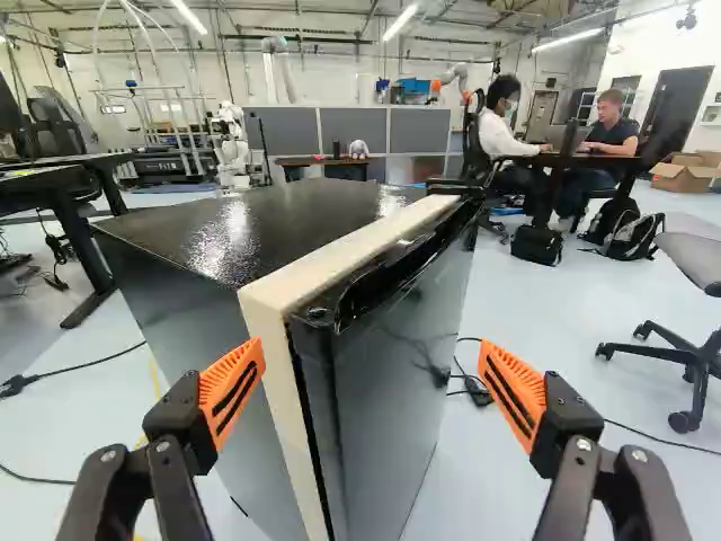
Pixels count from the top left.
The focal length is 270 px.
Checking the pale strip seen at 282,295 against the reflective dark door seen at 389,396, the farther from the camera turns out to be the reflective dark door.
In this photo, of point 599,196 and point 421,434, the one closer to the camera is point 421,434.
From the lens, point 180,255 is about 10 inches away.
